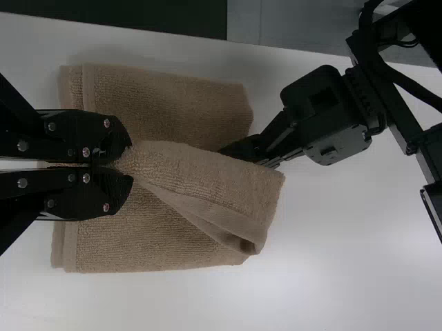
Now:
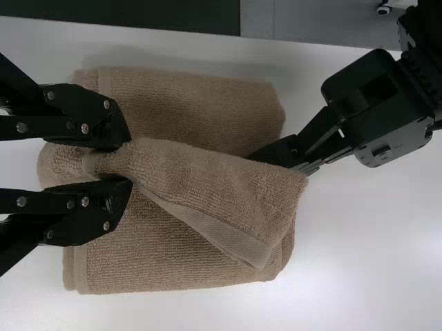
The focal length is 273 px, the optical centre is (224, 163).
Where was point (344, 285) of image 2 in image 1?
[307, 270]
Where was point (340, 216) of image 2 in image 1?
[304, 208]
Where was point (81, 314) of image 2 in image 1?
[66, 290]
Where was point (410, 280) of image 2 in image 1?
[365, 266]
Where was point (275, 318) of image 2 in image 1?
[243, 298]
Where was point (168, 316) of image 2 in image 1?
[146, 293]
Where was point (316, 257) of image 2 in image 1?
[282, 244]
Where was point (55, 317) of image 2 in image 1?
[42, 292]
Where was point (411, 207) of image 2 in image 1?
[368, 202]
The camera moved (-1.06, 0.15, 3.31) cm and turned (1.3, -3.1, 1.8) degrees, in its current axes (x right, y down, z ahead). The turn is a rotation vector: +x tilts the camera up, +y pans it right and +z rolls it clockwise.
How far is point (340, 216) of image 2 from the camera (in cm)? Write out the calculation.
Match in image 1: (304, 208)
Lens distortion: small
With the camera's turn undone = (304, 208) rotated by (-1.3, 3.1, -1.8) degrees = (322, 212)
Disparity in x = 322 − 340 = -18 px
Pixels from centre = 322 − 224 = 98 px
Depth = (focal length × move right − pixels from centre × move ahead) ÷ disparity = (273 × (-1.06) − 98 × 3.31) ÷ (-18) = (-289.38 − 324.38) ÷ (-18) = -613.76 ÷ (-18) = 34.1 cm
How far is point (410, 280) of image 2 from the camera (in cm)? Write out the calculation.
Match in image 1: (365, 266)
Lens distortion: small
With the camera's turn undone = (365, 266) rotated by (-1.3, 3.1, -1.8) degrees = (389, 272)
Disparity in x = 389 − 410 = -21 px
Pixels from centre = 389 − 224 = 165 px
Depth = (focal length × move right − pixels from centre × move ahead) ÷ disparity = (273 × (-1.06) − 165 × 3.31) ÷ (-21) = (-289.38 − 546.15) ÷ (-21) = -835.53 ÷ (-21) = 39.8 cm
